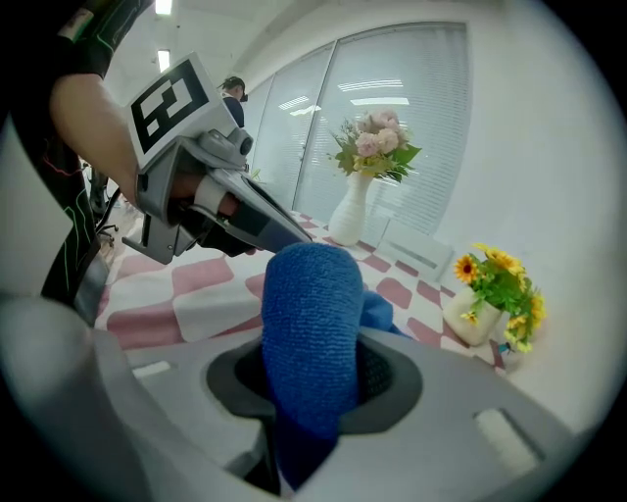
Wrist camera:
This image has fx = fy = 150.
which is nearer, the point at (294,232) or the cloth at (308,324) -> The cloth.
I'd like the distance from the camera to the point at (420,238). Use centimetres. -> Approximately 62.7 centimetres.
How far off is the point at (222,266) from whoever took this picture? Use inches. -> Approximately 8.1 inches.
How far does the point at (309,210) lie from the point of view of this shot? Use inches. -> Approximately 47.5 inches.
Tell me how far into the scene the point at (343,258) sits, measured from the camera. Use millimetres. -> Approximately 82 millimetres.
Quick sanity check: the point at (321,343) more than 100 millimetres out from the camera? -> Nope.
